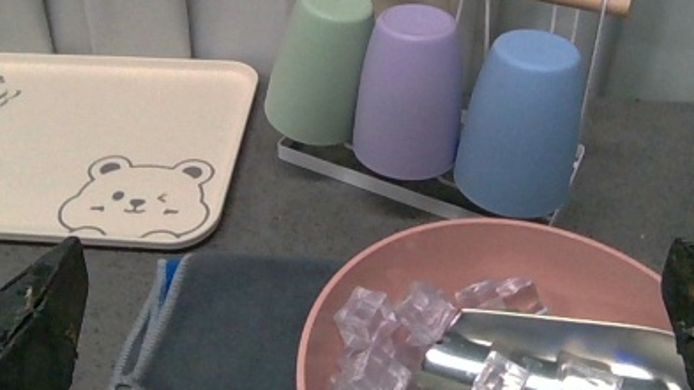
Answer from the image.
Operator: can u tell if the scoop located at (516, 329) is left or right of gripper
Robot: Right, judging by the image.
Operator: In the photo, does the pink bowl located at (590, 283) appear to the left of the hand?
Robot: no
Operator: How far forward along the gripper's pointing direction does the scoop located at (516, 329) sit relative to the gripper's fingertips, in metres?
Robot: Roughly 0.157 metres ahead of the tips.
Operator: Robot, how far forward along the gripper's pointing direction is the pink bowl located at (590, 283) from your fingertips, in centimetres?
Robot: 19.9 centimetres.
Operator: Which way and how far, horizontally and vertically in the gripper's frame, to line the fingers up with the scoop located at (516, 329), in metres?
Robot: You'd move 0.092 metres right and 0.190 metres down.
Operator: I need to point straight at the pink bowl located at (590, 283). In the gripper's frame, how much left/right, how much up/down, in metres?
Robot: Shift 0.145 metres right and 0.203 metres down.
